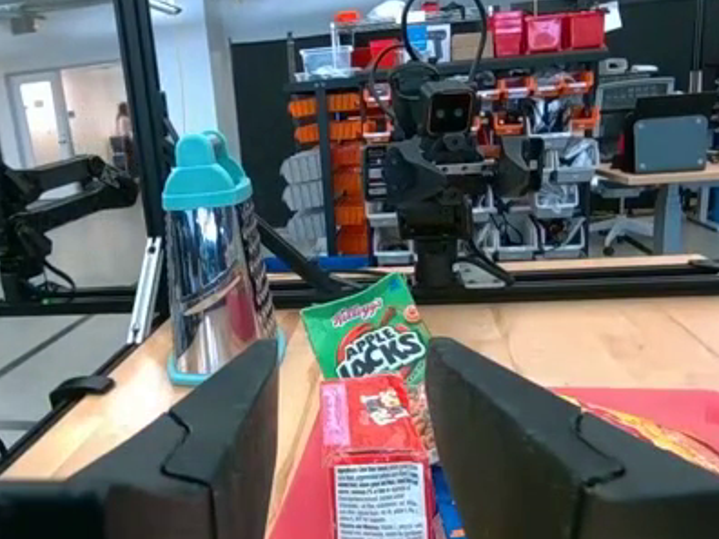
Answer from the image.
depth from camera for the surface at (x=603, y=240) 3.92 m
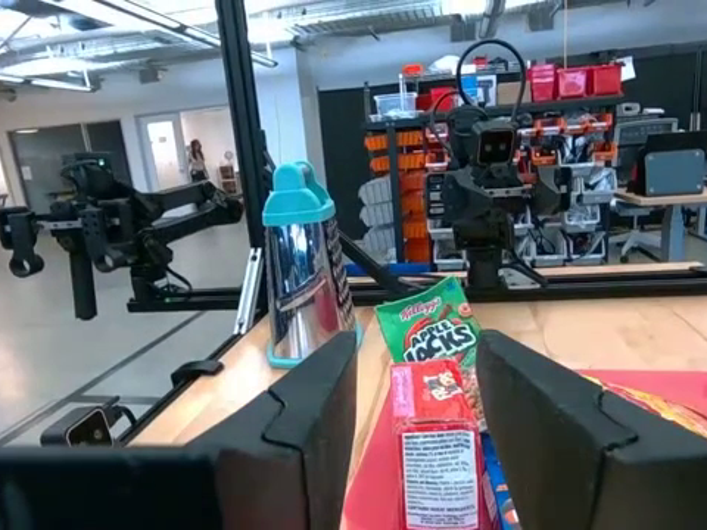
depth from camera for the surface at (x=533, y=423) 0.08 m
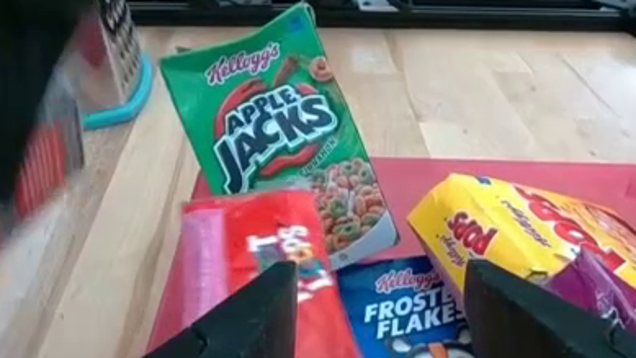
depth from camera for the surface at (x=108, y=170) 0.38 m
